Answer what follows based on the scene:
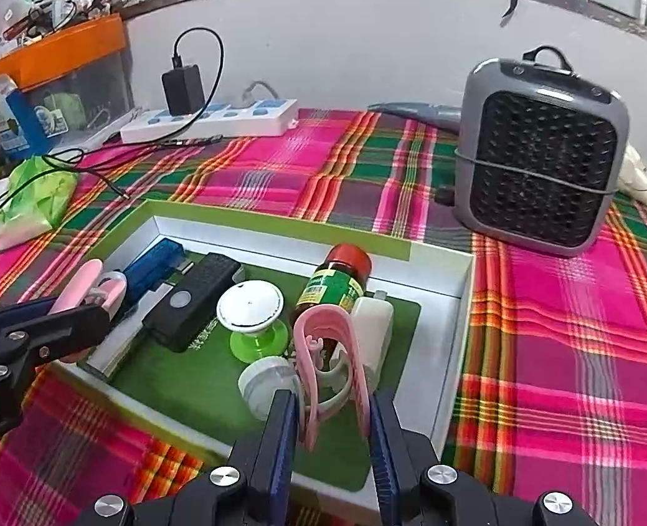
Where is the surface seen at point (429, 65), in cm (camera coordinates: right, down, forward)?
(16.7, -32.2, 54.1)

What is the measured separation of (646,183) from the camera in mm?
320

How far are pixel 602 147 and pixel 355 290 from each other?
7.22 inches

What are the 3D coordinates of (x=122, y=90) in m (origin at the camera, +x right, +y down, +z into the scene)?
(-0.401, -0.361, 0.644)

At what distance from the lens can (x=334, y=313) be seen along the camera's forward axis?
0.133 m

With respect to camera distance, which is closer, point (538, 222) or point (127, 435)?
point (127, 435)

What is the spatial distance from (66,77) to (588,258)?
2.491 ft

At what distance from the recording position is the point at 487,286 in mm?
230

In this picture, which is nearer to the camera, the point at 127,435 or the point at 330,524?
the point at 330,524

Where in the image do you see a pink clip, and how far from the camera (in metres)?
(308,361), 0.122 metres

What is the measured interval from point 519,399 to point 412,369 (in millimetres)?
60

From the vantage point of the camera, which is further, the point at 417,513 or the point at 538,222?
the point at 538,222

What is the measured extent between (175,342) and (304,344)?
102 mm

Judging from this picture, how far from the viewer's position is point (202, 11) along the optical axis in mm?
553

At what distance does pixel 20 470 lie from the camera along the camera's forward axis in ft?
0.474

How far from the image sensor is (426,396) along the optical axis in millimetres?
177

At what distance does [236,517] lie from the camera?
65 mm

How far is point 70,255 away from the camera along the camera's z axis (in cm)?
29.5
